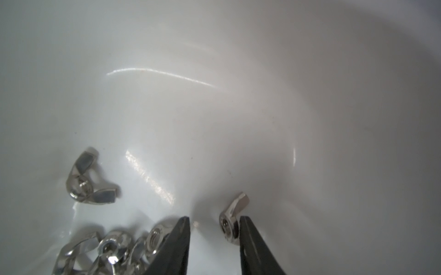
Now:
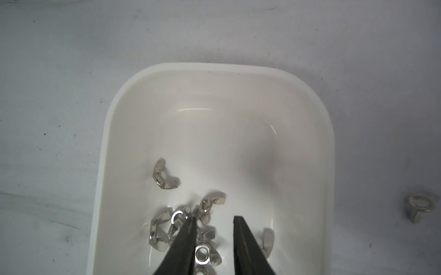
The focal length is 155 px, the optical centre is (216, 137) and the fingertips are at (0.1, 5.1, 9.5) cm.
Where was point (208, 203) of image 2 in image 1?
[161, 236]
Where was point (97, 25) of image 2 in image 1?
out of view
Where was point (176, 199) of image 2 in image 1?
[110, 218]
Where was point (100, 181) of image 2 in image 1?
out of view
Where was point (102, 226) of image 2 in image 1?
out of view
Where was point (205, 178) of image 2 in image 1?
[165, 194]
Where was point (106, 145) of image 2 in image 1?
out of view
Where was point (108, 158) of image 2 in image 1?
out of view
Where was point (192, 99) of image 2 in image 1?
[159, 52]
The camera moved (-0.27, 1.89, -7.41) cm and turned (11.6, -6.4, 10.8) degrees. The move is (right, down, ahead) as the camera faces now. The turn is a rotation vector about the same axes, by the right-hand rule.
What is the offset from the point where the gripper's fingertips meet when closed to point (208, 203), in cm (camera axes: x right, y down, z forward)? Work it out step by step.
Same point in image 1: (161, 236)
Lens distortion: small
Without the rotation = (161, 236) rotated by (-11.6, 6.4, -10.8) degrees = (197, 292)
Parallax in y = 292 - 203 = 89 px
Pixels from centre = 292 - 137 = 155 px
Depth = (focal length * move down - pixels from centre * move ahead) / parallax = (155 * 1.89 - 155 * (-7.41)) / 89 = (292.95 - (-1148.55)) / 89 = 1441.5 / 89 = 16.2 cm
Right of the camera ≈ -0.8 cm
Down from the camera ≈ 6.5 cm
Offset = (right, down, depth) - fingertips = (-0.8, 6.5, 16.2) - (0.1, 5.1, 9.5) = (-0.9, 1.4, 6.7) cm
If I closed now, would that point be between the fingertips? no
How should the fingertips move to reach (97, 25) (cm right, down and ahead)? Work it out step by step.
Same point in image 1: out of view, so can't triangulate
Depth by eye ≈ 19.6 cm
Right of the camera ≈ -15.1 cm
Down from the camera ≈ -13.4 cm
Offset = (right, down, depth) - fingertips = (-15.1, -13.4, 19.6) - (0.1, 5.1, 9.5) = (-15.2, -18.5, 10.1) cm
If I closed now, would that point be between the fingertips? no
